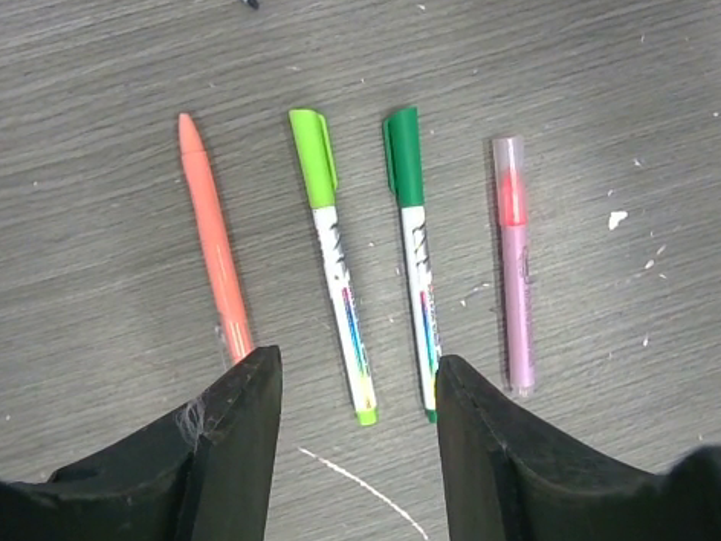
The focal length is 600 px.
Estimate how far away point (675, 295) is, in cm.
29.0
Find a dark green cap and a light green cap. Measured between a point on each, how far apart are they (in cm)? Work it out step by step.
Dark green cap: pixel (405, 161), depth ~ 25.5 cm
Light green cap: pixel (313, 159), depth ~ 25.1 cm
Difference in the image plane ~ 3.9 cm
Depth difference = 25.5 - 25.1 = 0.4 cm
Straight-line distance = sqrt(difference in the image plane**2 + depth difference**2) = sqrt(3.9**2 + 0.4**2) = 3.9 cm
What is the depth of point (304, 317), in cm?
27.0
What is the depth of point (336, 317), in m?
0.263
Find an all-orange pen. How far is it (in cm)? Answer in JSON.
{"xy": [216, 245], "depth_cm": 25.2}
